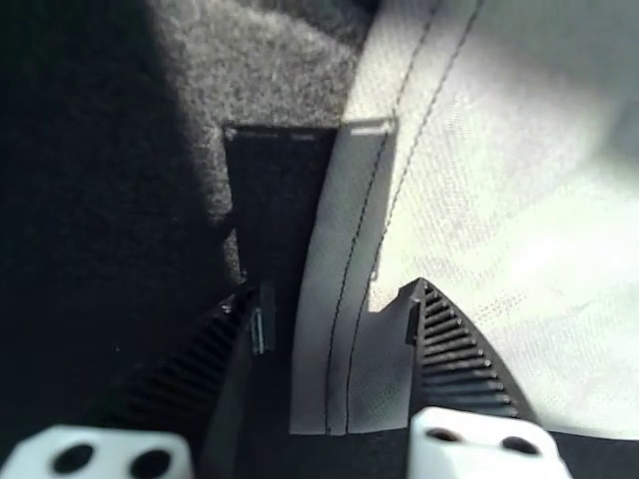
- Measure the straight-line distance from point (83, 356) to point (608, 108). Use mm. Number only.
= 157
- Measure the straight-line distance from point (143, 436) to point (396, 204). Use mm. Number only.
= 71
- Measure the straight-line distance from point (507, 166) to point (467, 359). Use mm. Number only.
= 47
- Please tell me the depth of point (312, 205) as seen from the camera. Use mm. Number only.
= 113
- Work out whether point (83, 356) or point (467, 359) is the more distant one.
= point (83, 356)
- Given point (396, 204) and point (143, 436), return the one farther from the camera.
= point (396, 204)
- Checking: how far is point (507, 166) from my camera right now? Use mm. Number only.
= 108
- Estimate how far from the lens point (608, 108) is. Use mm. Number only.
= 103
